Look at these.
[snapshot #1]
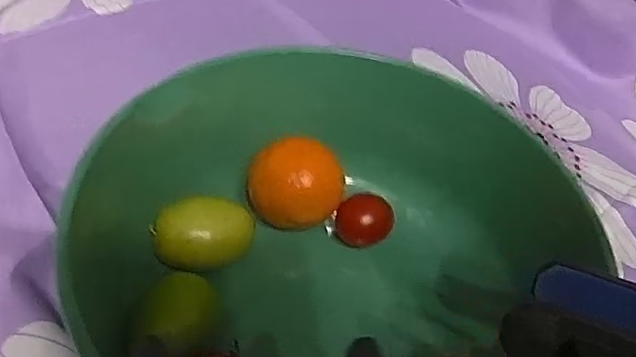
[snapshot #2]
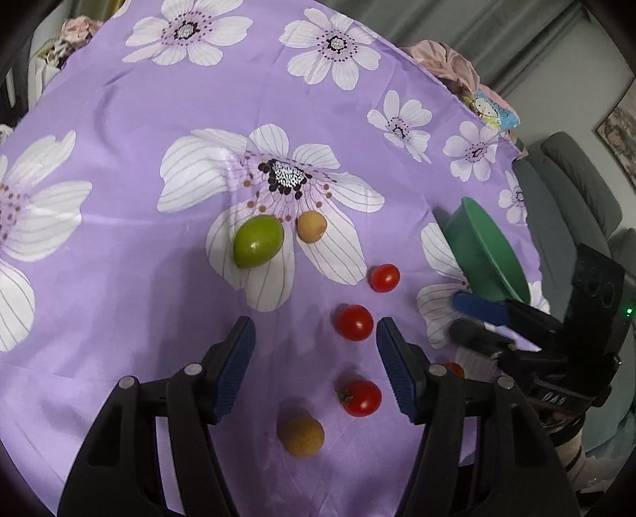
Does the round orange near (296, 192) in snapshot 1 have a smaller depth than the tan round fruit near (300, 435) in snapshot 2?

nope

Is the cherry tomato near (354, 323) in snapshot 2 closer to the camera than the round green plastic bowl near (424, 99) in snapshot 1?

yep

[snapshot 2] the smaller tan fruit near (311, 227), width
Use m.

0.026

